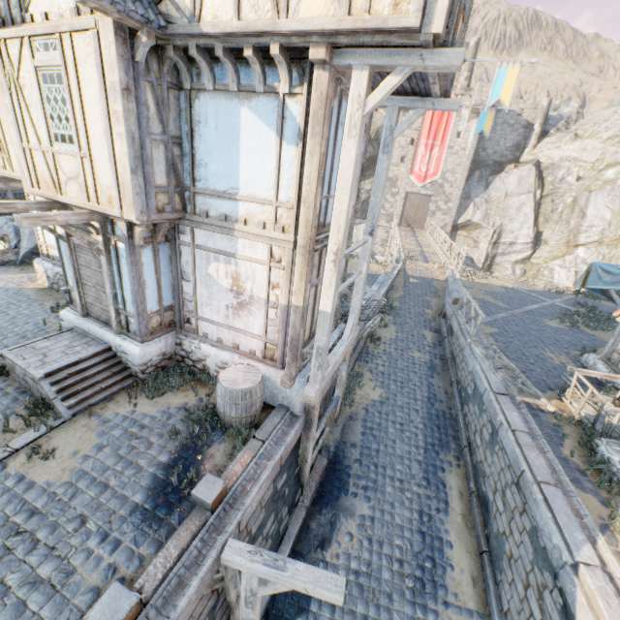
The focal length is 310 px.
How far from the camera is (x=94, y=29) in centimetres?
485

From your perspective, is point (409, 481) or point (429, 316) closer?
point (409, 481)

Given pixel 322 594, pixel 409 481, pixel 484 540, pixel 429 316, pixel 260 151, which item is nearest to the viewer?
pixel 322 594

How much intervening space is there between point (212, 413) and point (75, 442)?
2.56m

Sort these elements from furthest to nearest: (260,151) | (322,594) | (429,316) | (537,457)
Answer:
(429,316) → (537,457) → (260,151) → (322,594)

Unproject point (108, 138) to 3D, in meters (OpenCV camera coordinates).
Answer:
(-3.55, -3.04, 5.47)

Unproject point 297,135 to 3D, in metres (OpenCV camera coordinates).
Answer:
(-0.21, -3.00, 5.31)

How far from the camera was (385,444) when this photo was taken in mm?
10016

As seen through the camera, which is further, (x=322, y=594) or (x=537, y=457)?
(x=537, y=457)

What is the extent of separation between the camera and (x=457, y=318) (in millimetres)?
13492

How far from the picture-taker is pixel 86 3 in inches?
162

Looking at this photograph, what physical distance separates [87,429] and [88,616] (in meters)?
3.56

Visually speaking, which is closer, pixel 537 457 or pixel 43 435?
pixel 43 435

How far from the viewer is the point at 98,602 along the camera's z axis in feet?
12.0

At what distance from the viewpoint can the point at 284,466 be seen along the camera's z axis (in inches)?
278

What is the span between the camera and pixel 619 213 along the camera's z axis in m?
26.5

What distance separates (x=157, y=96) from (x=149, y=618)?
308 inches

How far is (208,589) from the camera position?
475 centimetres

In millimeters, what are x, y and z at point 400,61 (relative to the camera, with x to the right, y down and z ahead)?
(1246, -3419, 4266)

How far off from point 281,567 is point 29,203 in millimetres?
8372

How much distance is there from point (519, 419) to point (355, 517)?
4.93m

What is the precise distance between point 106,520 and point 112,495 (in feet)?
1.36

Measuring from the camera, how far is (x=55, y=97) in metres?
5.86
